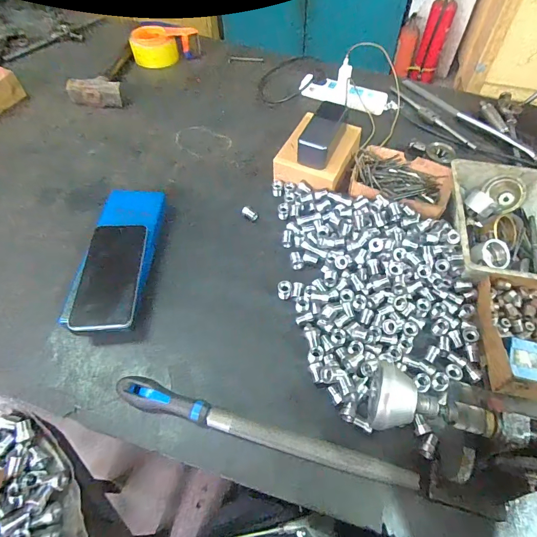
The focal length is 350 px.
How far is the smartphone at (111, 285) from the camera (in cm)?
49.0
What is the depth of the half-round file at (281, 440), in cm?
40.5
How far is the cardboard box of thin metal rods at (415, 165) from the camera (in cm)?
64.5
